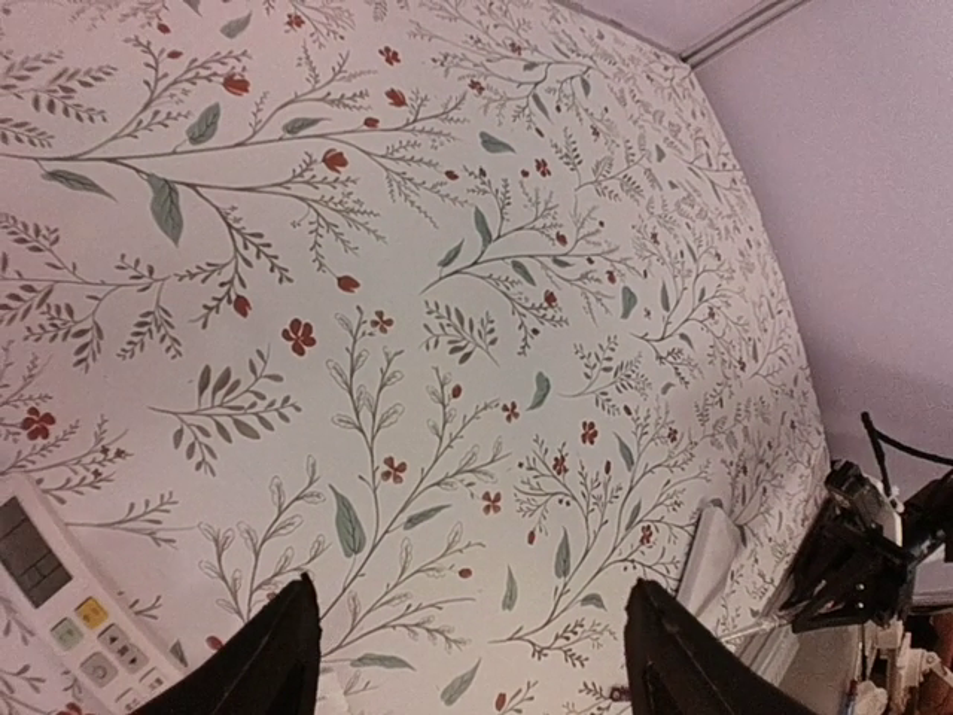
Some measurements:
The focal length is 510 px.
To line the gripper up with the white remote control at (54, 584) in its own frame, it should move 15 centimetres to the left and 5 centimetres down.
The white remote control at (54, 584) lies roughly 16 centimetres from the fingertips.
